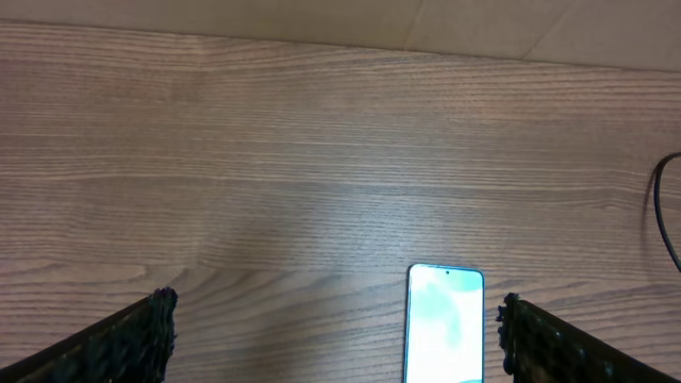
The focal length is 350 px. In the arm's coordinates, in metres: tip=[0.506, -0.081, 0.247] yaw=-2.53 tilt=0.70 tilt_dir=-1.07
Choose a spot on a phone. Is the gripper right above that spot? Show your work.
Phone: pixel (446, 323)
Spot straight below the gripper: (315, 287)
Error right in the image ≈ 0.126 m
Error up in the image ≈ -0.032 m
Image right, in the arm's axes = (cos(yaw), sin(yaw)) = (cos(-2.53), sin(-2.53)) = (-0.819, -0.574)
Image up, in the arm's axes = (-sin(yaw), cos(yaw)) = (0.574, -0.819)
Move = error right × image right + error up × image up = 0.126 × (-0.819, -0.574) + (-0.032) × (0.574, -0.819) = (-0.122, -0.046) m
Target = tip + move = (0.506, -0.081) + (-0.122, -0.046) = (0.384, -0.127) m
Distance to move = √((-0.122)² + (-0.046)²) = 0.130 m
Lined up (within 0.02 m)? 0.130 ≥ 0.02, so no
